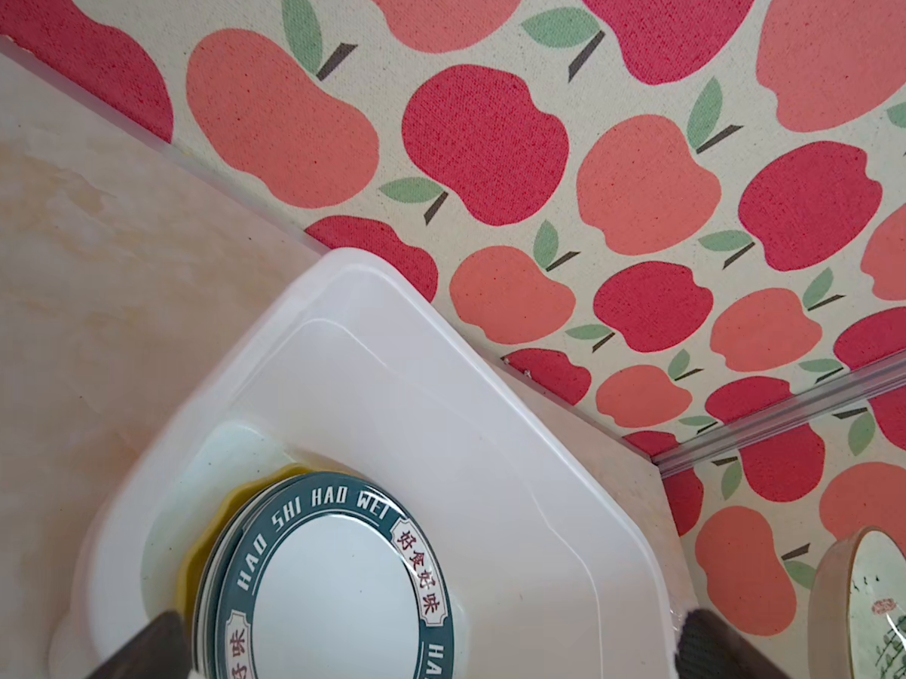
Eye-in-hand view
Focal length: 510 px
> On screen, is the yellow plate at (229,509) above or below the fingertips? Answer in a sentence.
In the 2D image, the yellow plate at (229,509) is above the fingertips.
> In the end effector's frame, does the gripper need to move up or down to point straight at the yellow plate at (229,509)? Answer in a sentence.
For pointing at the yellow plate at (229,509), the required vertical shift in the gripper's frame is down.
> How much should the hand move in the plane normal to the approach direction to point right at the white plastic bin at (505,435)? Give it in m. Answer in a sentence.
Aligning the claw with the white plastic bin at (505,435) in the end effector's frame takes 0.047 m to the right and 0.121 m down.
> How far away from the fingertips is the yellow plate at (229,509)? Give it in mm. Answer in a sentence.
Measured at the fingertips, my distance to the yellow plate at (229,509) is 268 mm.
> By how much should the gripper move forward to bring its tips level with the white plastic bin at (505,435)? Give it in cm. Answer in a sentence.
Only counting the approach direction, the white plastic bin at (505,435) is forward of the fingertip plane by 22.3 cm.
